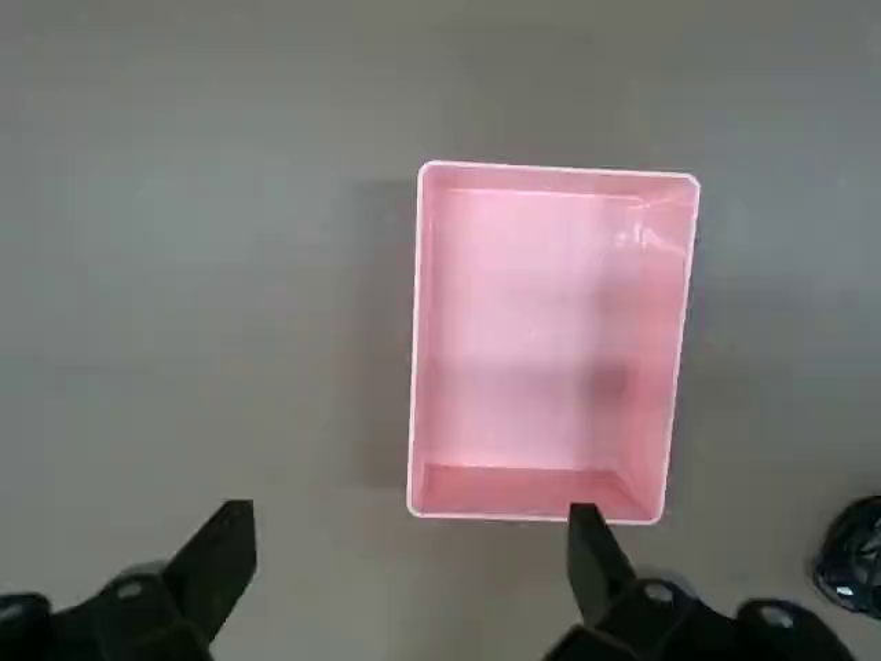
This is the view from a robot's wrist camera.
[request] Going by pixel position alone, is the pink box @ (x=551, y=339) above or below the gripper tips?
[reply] The pink box @ (x=551, y=339) appears above the gripper tips in the camera image.
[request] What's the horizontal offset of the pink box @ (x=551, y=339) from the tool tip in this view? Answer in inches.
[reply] Best guess: 4.6 inches to the right.
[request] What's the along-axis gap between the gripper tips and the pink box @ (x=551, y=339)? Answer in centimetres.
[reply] Still 42.1 centimetres.
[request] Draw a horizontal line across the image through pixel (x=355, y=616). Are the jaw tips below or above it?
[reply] In the image, the jaw tips are above pixel (x=355, y=616).
